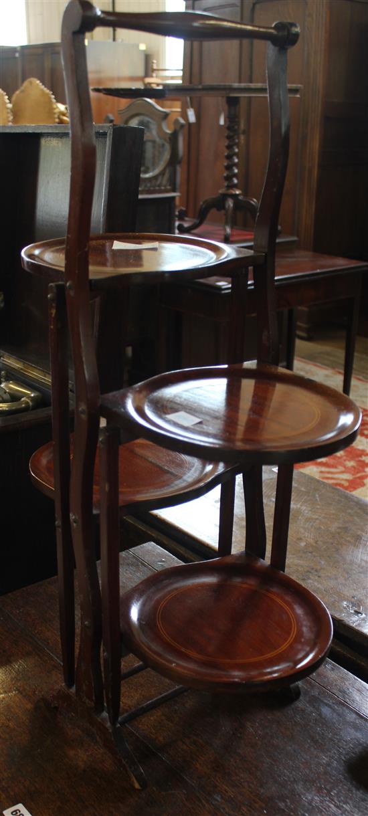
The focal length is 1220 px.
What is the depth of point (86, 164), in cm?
126.3
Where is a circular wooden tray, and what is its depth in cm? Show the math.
Pixel: (239, 415)
Edge pixels: (102, 402), (359, 422)
Size in the image = √((359 − 102)² + (422 − 402)²) = 258 px
Actual size ≈ 28.2 cm
Depth = focal length × actual size / size in the image = 1220 × 28.2 / 258 = 133.3 cm
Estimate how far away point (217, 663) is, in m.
1.353
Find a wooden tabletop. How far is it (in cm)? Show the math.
Pixel: (193, 91)
Edge pixels: (90, 89), (300, 89)
Size in the image = 300 − 90 = 210 px
Actual size ≈ 51.3 cm
Depth = focal length × actual size / size in the image = 1220 × 51.3 / 210 = 298.0 cm
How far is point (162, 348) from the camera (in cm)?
334.8
